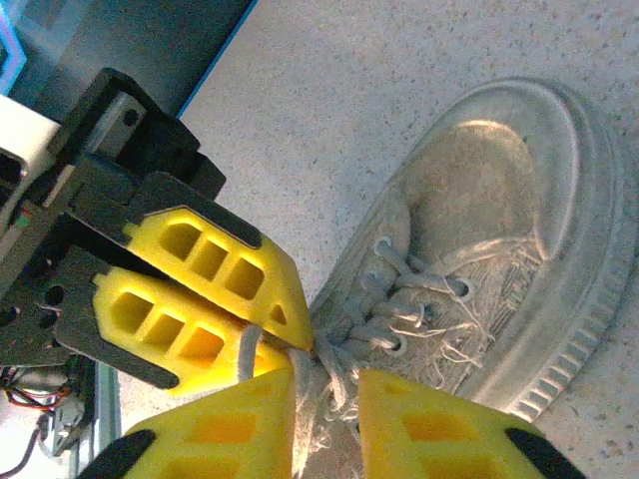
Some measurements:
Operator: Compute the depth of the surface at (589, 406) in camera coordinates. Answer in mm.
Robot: 134mm
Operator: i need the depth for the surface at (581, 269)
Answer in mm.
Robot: 120mm
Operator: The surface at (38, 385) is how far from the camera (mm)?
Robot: 430mm
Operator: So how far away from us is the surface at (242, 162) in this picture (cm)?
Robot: 39.9cm
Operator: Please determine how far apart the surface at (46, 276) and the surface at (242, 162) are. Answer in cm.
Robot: 29.5cm
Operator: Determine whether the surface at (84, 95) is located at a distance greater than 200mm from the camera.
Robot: no
